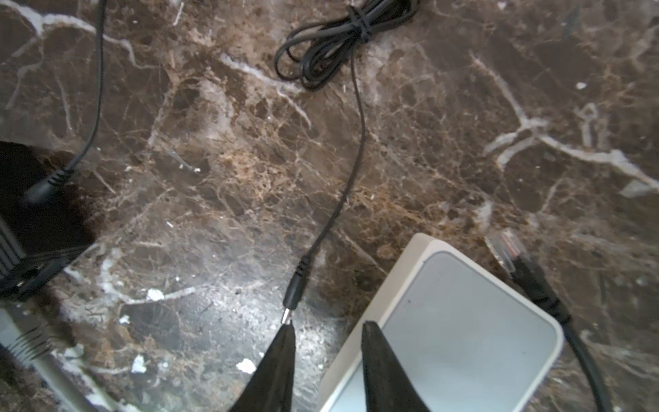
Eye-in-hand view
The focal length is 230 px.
Input: After turning the printed photo 360 degrees, which side of the white switch at pixel column 445, row 321 is the plug at pixel column 292, row 292 on, left or right?
Output: left
Input: Reading the scene left to right like a line of text, which comes first, the white switch at pixel column 445, row 321 or the plug at pixel column 292, row 292?
Output: the plug
